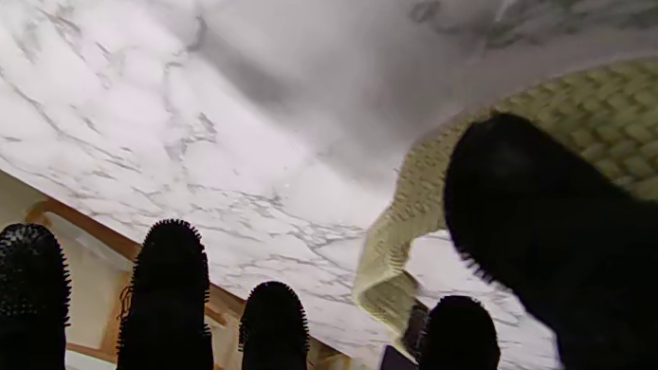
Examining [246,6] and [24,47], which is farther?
[24,47]

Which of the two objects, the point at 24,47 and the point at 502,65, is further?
the point at 24,47

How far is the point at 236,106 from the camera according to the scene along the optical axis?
184 millimetres

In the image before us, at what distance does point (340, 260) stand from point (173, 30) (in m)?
0.201

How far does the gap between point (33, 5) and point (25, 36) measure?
1.12 inches

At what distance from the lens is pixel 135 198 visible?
0.346 meters

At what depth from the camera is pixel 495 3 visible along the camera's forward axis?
11.2 cm

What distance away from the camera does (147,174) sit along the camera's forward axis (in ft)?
0.948

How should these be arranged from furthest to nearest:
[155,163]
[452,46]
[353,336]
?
[353,336]
[155,163]
[452,46]

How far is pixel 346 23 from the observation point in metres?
0.129

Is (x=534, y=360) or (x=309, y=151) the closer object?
(x=309, y=151)

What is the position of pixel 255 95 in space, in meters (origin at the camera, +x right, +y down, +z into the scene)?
(-0.025, -0.030, 0.174)

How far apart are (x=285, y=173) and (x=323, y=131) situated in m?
0.049

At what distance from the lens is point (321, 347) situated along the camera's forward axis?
3.128 feet

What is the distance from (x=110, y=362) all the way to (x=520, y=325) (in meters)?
0.442

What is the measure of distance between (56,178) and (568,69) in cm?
35.6

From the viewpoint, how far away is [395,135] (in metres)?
0.170

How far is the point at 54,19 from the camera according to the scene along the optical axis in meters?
0.166

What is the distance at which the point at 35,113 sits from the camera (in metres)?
0.257

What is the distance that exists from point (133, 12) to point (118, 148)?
0.436 feet

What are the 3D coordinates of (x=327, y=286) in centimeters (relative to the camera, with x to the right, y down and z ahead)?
(-0.3, 7.8, 40.0)

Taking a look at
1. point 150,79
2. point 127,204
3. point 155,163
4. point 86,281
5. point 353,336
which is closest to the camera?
point 150,79

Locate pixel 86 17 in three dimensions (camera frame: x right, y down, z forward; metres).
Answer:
(-0.078, -0.054, 0.159)
